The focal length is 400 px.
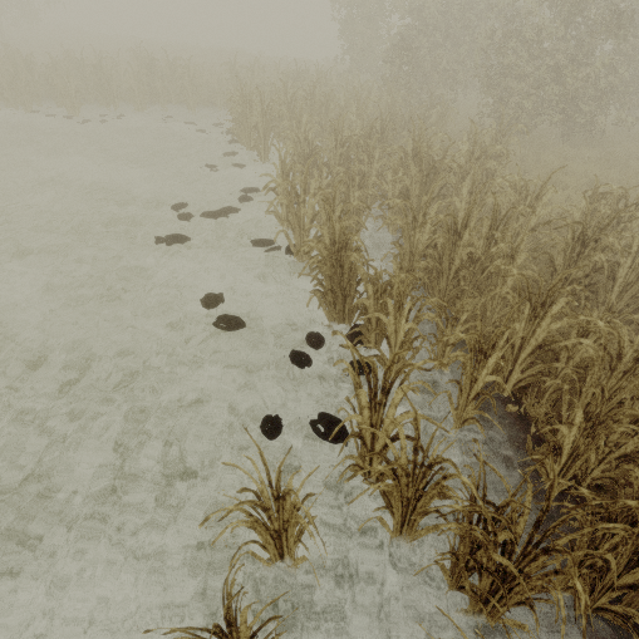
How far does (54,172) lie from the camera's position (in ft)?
34.3

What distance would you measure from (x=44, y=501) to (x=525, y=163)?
43.7 feet

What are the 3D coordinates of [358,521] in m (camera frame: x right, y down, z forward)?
(0.36, 1.99, 4.10)

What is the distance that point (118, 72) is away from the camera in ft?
54.0

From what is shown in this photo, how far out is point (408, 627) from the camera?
3.47 meters

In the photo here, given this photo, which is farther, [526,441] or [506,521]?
[526,441]

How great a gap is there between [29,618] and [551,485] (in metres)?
4.25

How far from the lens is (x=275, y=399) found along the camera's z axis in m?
5.27

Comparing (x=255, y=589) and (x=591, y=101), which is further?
(x=591, y=101)

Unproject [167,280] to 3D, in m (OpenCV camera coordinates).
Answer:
(-2.82, -0.72, 7.16)

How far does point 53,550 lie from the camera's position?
12.4 feet

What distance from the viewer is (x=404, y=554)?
390 cm

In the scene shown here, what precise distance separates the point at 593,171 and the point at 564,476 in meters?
10.2

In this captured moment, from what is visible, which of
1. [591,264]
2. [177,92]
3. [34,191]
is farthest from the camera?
[177,92]

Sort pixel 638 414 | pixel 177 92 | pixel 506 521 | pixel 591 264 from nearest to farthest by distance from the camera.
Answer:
pixel 506 521 < pixel 638 414 < pixel 591 264 < pixel 177 92

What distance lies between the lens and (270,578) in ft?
12.2

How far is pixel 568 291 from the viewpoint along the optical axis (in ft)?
14.6

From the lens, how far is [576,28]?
39.9 feet

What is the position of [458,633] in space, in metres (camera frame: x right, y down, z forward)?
(1.10, 2.52, 3.45)

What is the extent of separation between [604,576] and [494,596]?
0.76 meters

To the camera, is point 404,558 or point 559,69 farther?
point 559,69

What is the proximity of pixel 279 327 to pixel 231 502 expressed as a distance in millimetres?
2783

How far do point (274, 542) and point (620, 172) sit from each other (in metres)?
13.2
